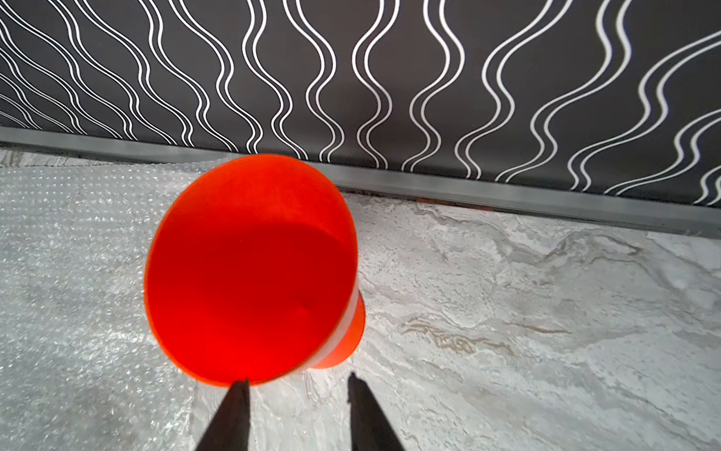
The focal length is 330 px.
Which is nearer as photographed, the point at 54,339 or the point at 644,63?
the point at 644,63

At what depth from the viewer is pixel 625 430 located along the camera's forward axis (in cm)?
24.9

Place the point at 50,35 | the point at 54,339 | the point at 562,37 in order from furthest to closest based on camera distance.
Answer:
1. the point at 54,339
2. the point at 50,35
3. the point at 562,37

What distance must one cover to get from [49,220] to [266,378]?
1.178ft

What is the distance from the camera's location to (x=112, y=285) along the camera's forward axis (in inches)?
11.10

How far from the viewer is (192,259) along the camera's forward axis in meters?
0.136

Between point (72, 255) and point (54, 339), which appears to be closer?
point (54, 339)

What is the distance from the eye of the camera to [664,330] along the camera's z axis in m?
0.269

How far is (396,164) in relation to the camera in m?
0.316

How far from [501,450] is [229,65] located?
31.6 centimetres

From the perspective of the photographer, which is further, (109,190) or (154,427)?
(109,190)

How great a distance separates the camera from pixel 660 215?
11.66 inches

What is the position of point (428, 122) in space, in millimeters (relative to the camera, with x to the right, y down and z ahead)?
(49, -74, 264)

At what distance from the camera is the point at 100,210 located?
307 millimetres

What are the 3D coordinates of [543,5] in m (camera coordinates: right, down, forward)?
(0.089, -0.103, 0.181)

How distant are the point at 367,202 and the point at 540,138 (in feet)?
0.442

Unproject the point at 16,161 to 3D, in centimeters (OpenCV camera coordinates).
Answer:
(-41.4, -7.1, 33.4)

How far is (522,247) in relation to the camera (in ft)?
0.946

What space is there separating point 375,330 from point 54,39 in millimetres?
347

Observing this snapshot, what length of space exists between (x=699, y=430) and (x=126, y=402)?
39.7 centimetres

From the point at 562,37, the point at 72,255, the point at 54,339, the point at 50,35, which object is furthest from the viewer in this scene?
the point at 72,255

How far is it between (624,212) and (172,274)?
0.327m

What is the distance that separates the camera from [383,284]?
28.0cm
